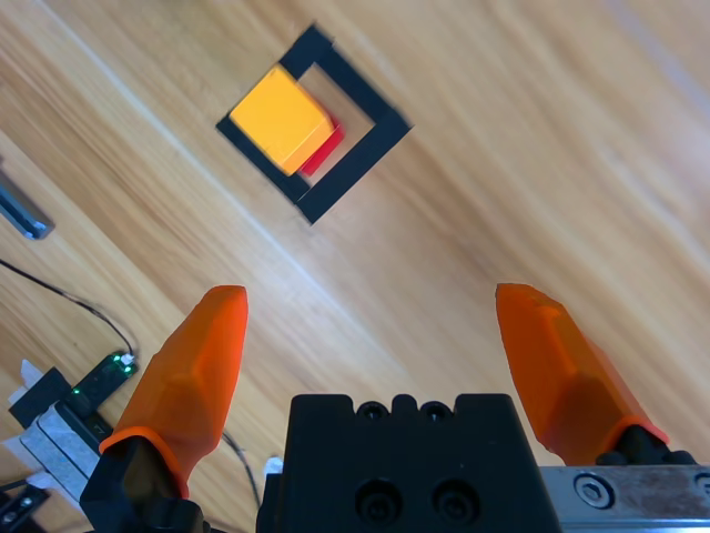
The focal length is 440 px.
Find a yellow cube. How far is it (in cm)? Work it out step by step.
Position in the image: (277, 116)
Opposite edges: (258, 146), (309, 95)
Apparent size = √((309 - 258)² + (146 - 95)²) = 72 px
Real size ≈ 4.0 cm
Distance = focal length × real size / apparent size = 440 × 4.0 / 72 = 24.4 cm
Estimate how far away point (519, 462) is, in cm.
7.1
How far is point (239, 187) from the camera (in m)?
0.323
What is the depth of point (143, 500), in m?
0.079
